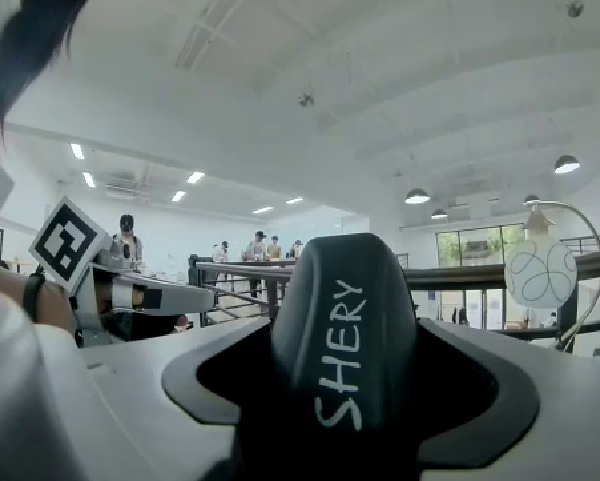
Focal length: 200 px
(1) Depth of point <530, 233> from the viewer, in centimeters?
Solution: Point <530, 233> sits about 20.2 centimeters away.
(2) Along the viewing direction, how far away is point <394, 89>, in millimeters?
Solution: 2320 millimeters.
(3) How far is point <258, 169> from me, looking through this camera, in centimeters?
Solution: Around 311.5 centimeters.
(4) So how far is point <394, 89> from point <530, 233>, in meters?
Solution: The distance is about 3.265 meters.
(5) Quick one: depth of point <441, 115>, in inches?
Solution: Point <441, 115> sits about 98.6 inches away.
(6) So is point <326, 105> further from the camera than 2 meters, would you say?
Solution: Yes
